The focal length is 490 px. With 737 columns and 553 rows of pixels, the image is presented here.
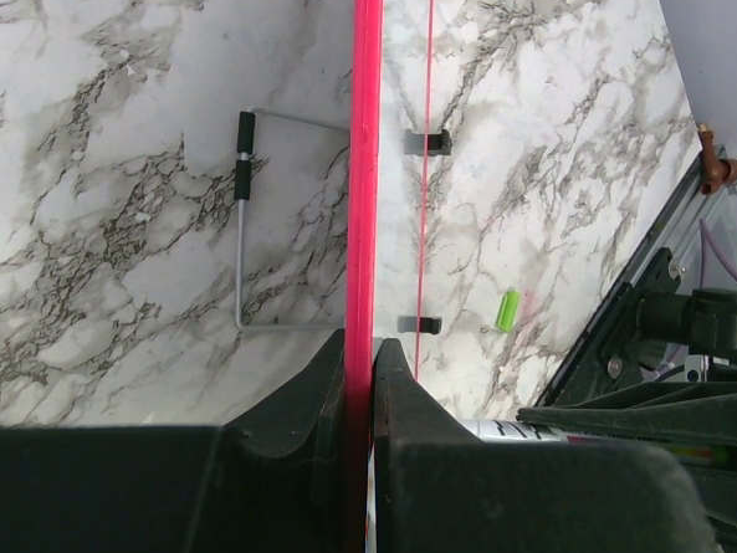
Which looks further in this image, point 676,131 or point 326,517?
point 676,131

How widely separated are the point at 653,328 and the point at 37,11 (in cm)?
66.4

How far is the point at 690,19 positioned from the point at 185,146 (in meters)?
0.659

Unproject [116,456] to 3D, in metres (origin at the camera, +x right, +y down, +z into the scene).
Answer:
(-0.017, 0.012, 0.033)

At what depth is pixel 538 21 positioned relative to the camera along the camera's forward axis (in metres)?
0.487

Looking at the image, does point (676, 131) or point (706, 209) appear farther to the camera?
point (706, 209)

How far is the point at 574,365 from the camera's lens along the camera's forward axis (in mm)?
566

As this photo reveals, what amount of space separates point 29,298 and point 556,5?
534 mm

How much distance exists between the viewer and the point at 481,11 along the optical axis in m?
0.446

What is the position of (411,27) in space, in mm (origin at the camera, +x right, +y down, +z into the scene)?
(36, -206, 404)

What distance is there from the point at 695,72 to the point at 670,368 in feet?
1.355

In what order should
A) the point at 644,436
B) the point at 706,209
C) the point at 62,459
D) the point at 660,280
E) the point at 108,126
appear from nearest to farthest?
the point at 62,459 < the point at 644,436 < the point at 108,126 < the point at 660,280 < the point at 706,209

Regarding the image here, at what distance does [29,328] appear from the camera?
0.906ft

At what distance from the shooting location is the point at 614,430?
188mm

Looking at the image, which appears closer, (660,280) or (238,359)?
(238,359)

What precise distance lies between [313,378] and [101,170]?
0.825ft

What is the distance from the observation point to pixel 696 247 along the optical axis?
0.708 m

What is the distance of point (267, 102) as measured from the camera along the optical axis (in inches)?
13.44

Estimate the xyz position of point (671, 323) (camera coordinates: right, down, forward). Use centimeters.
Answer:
(36.9, 5.7, 57.6)

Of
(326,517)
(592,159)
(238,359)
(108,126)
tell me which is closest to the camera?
(326,517)

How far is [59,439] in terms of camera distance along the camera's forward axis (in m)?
0.034

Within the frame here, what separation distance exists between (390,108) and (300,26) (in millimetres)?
93

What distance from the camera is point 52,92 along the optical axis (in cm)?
27.5
